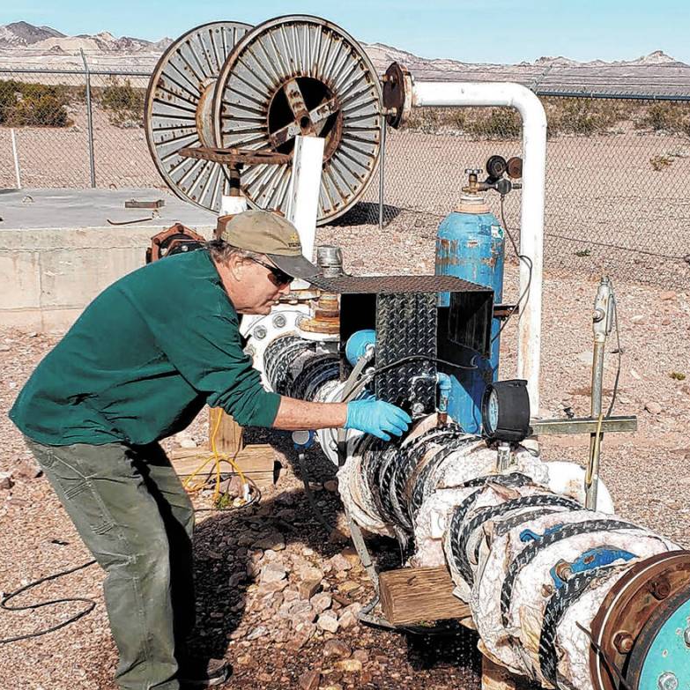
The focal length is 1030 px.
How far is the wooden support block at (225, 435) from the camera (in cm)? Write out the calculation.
Opposite edges: (220, 408), (220, 454)
True size ≈ 24.4 cm
Size in the image = 454 − 408 = 46 px
Distance = focal length × true size / size in the image = 1030 × 24.4 / 46 = 546.3 cm
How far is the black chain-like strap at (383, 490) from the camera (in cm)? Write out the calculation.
Opposite edges: (387, 443), (385, 523)
True size ≈ 26.3 cm
Size in the image = √((387 − 385)² + (523 − 443)²) = 80 px
Distance = focal length × true size / size in the image = 1030 × 26.3 / 80 = 338.6 cm
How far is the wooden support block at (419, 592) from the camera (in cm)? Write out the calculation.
Opposite edges: (383, 614), (468, 606)
True size ≈ 24.2 cm
Size in the image = √((468 − 383)² + (614 − 606)²) = 85 px
Distance = focal length × true size / size in the image = 1030 × 24.2 / 85 = 293.2 cm
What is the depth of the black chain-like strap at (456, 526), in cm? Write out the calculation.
Opposite edges: (481, 488), (466, 581)
True size ≈ 26.3 cm
Size in the image = √((481 − 466)² + (581 − 488)²) = 94 px
Distance = focal length × true size / size in the image = 1030 × 26.3 / 94 = 288.2 cm
